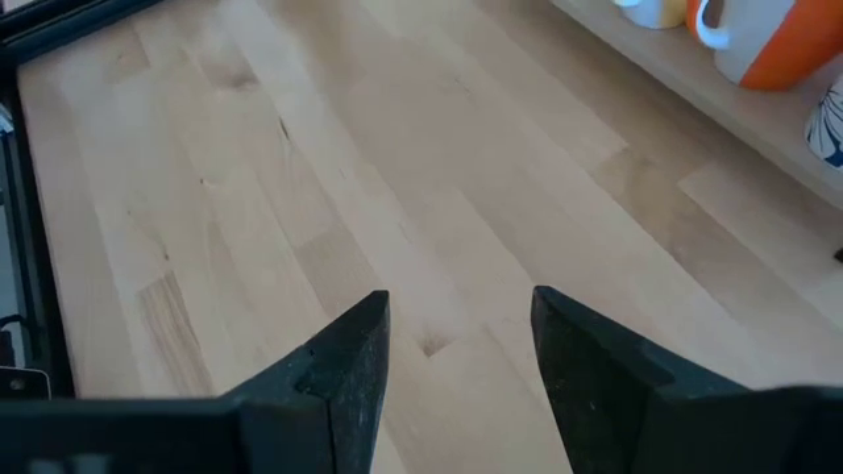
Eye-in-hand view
Would a small leftward step of the gripper, as seen by the wrist camera, shrink its side-to-side gap to the mug seen at (777, 38)? -> no
If the mug seen at (777, 38) were knocked straight sideways toward the closer of the photo's left and right edges, which edge would it head for, left or right? -> right
